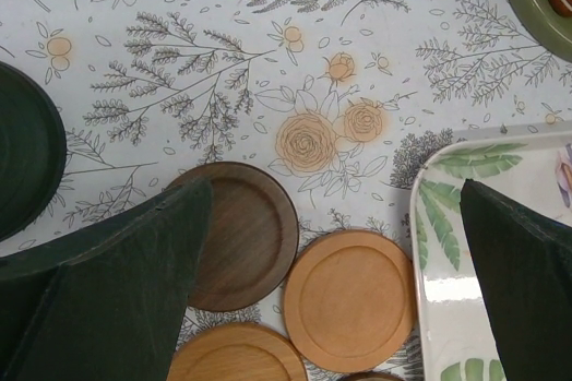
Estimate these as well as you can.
Need depth of the coasters at (348, 298) from the camera. I need it in cm. Round it. Return JSON.
=> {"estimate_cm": 27}
